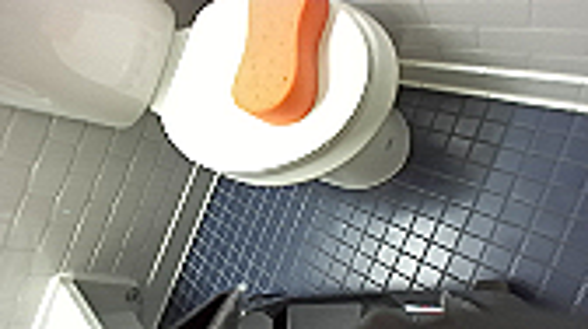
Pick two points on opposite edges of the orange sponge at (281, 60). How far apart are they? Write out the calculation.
True span ≈ 11.1 cm
Edge pixels: (243, 55), (316, 65)
Apparent span = sqrt((316 - 243)^2 + (65 - 55)^2) = 74 px
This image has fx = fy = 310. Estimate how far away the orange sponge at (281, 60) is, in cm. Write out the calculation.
Distance from the camera = focal length * true span / apparent span = 310 * 11.1 / 74 = 46.5 cm
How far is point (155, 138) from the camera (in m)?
1.01
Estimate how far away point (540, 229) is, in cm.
62.3
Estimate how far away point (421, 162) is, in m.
0.79
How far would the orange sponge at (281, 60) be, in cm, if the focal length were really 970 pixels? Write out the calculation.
Distance from the camera = focal length * true span / apparent span = 970 * 11.1 / 74 = 145.5 cm
